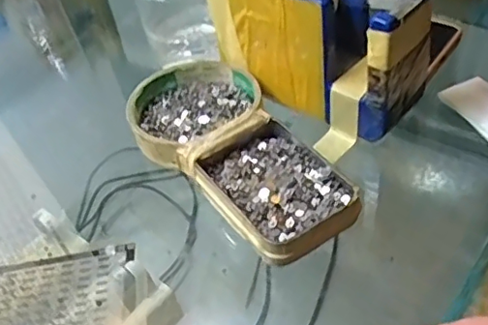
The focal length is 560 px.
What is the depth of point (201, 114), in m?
0.347
